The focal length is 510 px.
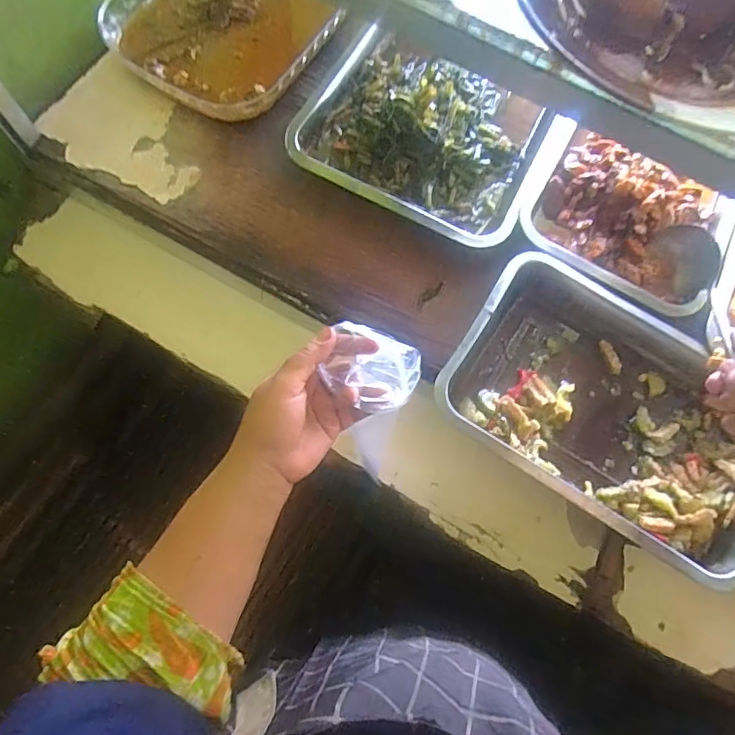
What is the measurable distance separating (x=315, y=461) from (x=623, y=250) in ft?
1.255

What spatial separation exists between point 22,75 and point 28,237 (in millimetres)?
165

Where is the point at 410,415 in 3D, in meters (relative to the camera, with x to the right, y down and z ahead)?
(0.043, 0.048, 0.509)

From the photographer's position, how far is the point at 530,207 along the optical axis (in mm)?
525

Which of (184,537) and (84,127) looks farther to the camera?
(84,127)

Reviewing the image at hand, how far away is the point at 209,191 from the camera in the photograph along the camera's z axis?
539 millimetres

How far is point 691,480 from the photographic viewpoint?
1.546ft

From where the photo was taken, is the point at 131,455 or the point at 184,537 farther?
the point at 131,455

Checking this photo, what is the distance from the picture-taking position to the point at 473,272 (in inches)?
20.41

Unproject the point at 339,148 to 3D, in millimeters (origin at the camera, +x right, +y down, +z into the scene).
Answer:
(-30, -236, 547)

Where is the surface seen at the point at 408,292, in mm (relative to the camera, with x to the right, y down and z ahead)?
(43, -78, 525)

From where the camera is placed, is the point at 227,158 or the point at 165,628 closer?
the point at 165,628

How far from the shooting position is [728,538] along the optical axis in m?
0.438

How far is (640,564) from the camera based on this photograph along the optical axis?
0.489 meters

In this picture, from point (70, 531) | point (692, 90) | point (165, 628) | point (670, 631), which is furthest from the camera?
point (70, 531)

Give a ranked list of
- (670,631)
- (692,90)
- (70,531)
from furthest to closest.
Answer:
(70,531)
(670,631)
(692,90)

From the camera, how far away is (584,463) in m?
0.477

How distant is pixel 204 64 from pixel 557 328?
1.596 ft

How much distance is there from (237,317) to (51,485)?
17.00 inches

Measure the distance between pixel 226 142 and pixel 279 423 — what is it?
1.211 ft

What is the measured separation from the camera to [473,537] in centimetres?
49.2

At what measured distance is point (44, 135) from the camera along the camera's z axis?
54.5 centimetres

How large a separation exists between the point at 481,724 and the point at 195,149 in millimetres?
573
